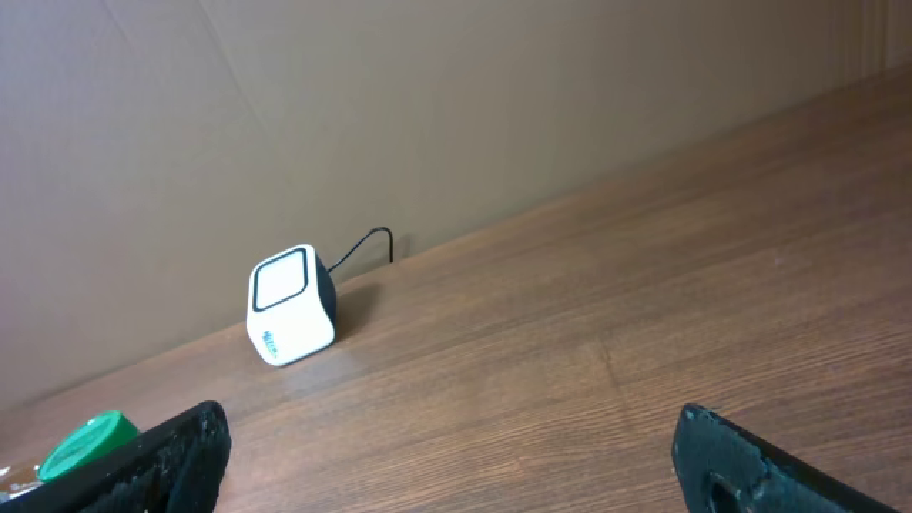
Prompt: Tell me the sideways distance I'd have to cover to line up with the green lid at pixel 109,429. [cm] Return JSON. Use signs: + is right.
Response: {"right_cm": -28.2}

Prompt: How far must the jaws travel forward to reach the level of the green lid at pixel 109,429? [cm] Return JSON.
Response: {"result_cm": 20.8}

